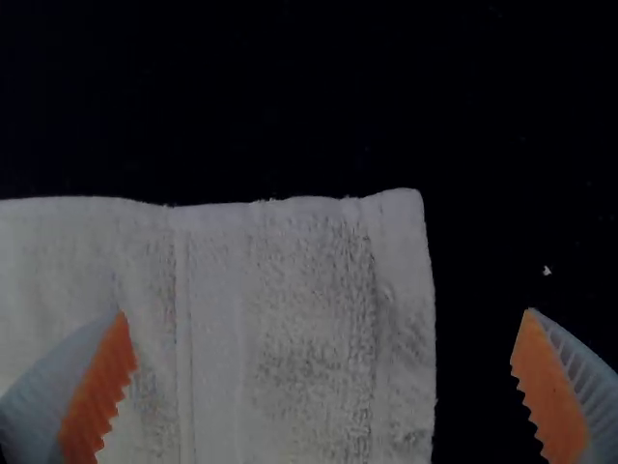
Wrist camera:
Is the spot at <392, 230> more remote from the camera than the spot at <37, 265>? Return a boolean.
false

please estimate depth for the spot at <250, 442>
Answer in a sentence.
That's 16.8 centimeters.

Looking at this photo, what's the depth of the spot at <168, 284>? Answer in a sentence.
The spot at <168, 284> sits about 18.1 centimeters away.

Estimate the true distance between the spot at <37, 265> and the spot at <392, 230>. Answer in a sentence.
That's roughly 15.2 centimeters.

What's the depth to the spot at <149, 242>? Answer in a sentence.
Its depth is about 18.4 centimeters.

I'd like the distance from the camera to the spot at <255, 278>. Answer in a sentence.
That's 17.0 centimeters.

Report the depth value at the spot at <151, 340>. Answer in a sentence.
It's about 18.2 centimeters away.

